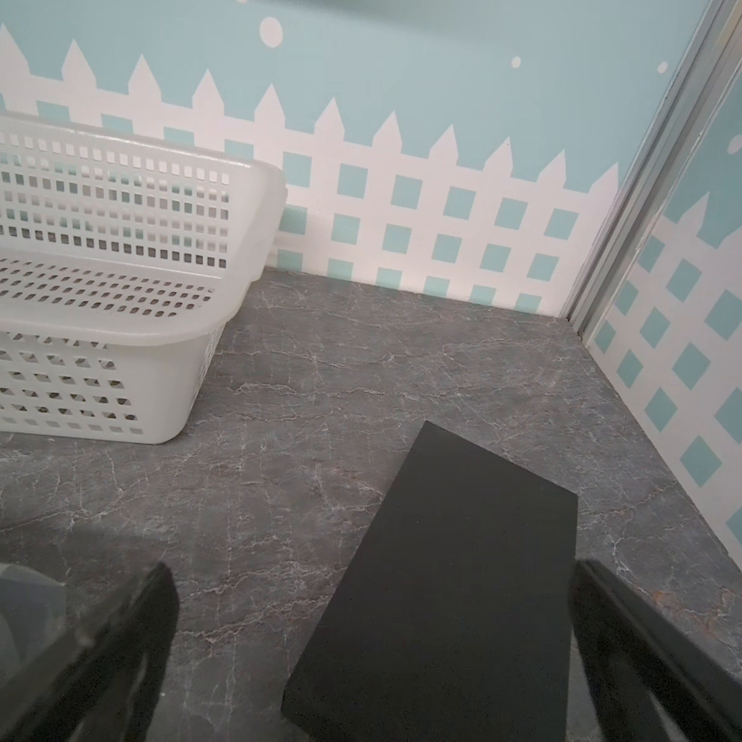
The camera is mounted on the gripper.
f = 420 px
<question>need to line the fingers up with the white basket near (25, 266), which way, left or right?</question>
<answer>left</answer>
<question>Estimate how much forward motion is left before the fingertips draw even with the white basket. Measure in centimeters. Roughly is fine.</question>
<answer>approximately 29 centimeters</answer>
